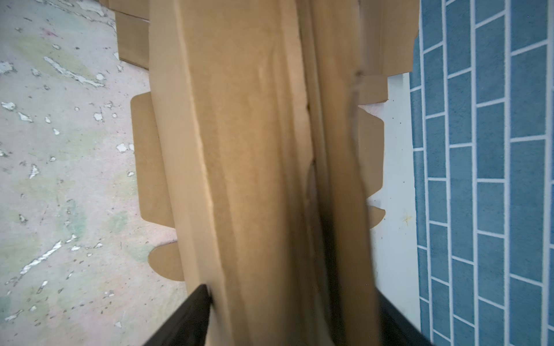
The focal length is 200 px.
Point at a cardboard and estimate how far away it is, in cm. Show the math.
Pixel: (131, 26)
Edge pixels: (131, 16), (132, 63)
Apparent span = sqrt((132 - 131)**2 + (63 - 16)**2) = 47 px
True span ~ 4.3 cm
Depth = focal length * true span / apparent span = 200 * 4.3 / 47 = 18.3 cm
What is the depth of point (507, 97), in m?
0.318
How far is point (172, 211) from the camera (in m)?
0.200
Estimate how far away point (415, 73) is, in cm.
43.0
